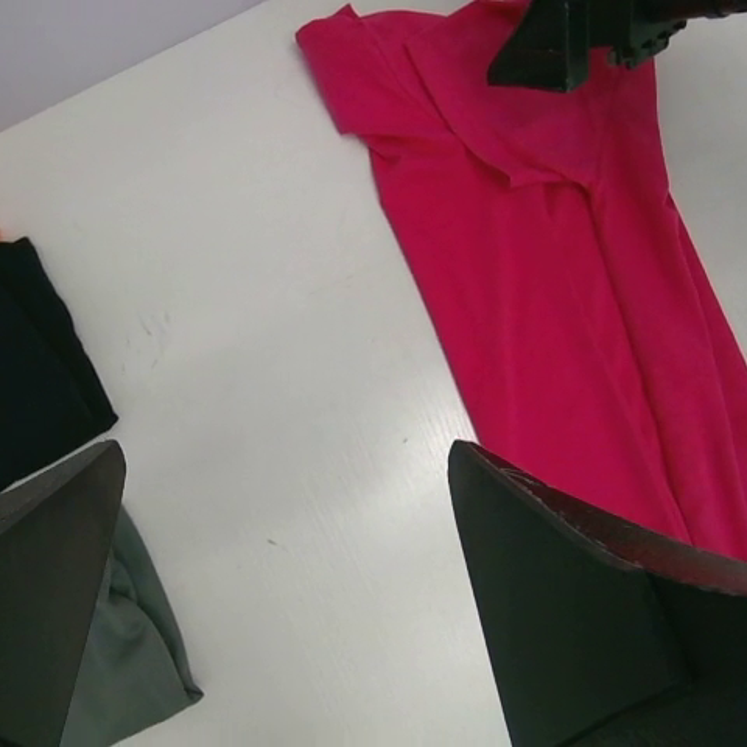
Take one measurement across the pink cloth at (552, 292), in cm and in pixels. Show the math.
Actual span ≈ 20.6 cm
Opposite edges: (441, 343), (686, 231)
Apparent span = sqrt((686 - 441)^2 + (343 - 231)^2) = 269 px
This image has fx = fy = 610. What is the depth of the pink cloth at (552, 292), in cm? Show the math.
Depth = focal length * actual span / apparent span = 610 * 20.6 / 269 = 46.7 cm
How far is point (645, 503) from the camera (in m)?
0.456
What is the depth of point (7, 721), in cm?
9.0
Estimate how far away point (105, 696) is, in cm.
45.8
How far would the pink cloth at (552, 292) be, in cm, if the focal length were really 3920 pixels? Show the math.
Depth = focal length * actual span / apparent span = 3920 * 20.6 / 269 = 300.2 cm
